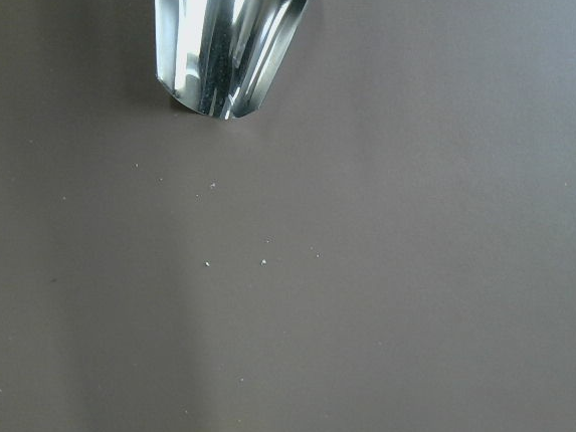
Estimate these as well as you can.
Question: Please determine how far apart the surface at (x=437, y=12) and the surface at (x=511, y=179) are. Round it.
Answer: The 3D distance between the surface at (x=437, y=12) and the surface at (x=511, y=179) comes to 13 centimeters.

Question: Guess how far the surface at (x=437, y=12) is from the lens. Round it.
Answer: The distance from the camera to the surface at (x=437, y=12) is 32 centimeters.

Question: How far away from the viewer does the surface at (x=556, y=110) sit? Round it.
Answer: From the viewpoint of this photo, the surface at (x=556, y=110) is 32 centimeters away.

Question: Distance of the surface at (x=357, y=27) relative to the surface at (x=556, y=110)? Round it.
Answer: The straight-line distance between the surface at (x=556, y=110) and the surface at (x=357, y=27) is 15 centimeters.

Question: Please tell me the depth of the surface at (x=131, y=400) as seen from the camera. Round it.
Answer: The surface at (x=131, y=400) lies at roughly 33 centimeters from the camera.

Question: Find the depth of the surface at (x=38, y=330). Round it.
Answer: The depth of the surface at (x=38, y=330) is 33 centimeters.

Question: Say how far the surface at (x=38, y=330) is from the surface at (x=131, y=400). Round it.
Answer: The direct distance between the surface at (x=38, y=330) and the surface at (x=131, y=400) works out to 8 centimeters.

